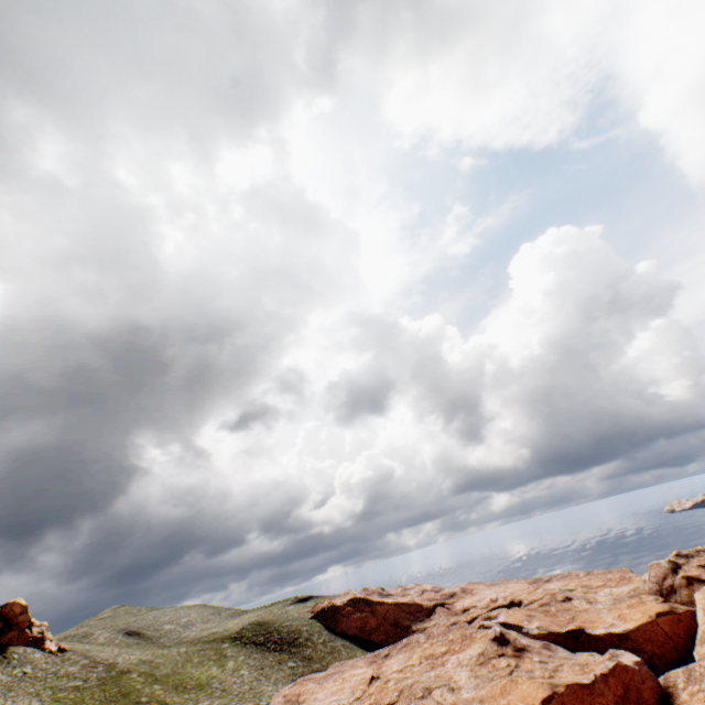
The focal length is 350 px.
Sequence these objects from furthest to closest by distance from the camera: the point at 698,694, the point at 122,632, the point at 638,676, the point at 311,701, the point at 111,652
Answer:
the point at 122,632, the point at 111,652, the point at 311,701, the point at 638,676, the point at 698,694

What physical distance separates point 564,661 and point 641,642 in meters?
13.4

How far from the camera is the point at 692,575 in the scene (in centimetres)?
5931

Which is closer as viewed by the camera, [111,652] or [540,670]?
[540,670]

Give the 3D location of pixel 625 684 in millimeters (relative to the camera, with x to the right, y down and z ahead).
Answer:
(28811, 35096, 37250)

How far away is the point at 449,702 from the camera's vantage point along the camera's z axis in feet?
123

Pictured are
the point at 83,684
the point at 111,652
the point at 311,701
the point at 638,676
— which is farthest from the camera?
the point at 111,652

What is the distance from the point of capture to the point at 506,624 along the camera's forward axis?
56.0m

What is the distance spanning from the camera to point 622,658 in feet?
135

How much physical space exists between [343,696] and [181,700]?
2282 cm

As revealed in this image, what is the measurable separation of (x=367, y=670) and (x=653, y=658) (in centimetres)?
3886

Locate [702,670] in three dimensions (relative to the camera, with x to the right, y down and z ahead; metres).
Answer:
(37.24, 33.84, 37.53)

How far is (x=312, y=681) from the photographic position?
5131cm

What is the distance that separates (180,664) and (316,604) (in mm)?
29677

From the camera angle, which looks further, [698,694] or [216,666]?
[216,666]

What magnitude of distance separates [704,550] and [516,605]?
40.7 m

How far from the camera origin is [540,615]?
5906 cm

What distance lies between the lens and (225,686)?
52.1 m

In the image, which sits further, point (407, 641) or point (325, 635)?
point (325, 635)

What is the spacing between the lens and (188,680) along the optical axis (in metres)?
53.6

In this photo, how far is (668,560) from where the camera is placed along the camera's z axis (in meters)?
65.1

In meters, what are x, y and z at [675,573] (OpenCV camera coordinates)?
(57.18, 39.06, 62.34)

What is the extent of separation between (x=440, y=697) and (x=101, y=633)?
81105mm
